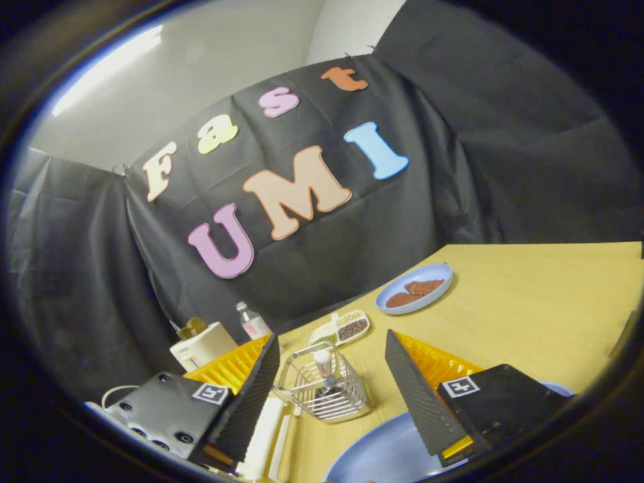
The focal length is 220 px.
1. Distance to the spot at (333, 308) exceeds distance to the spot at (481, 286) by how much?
About 50.9 cm
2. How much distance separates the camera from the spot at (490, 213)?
About 71.0 cm
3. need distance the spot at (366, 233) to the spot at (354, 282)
About 22.5 cm
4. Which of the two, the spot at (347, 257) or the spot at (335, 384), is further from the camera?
The spot at (347, 257)
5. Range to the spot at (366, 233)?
About 82.9 cm
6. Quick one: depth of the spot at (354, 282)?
About 84.3 cm
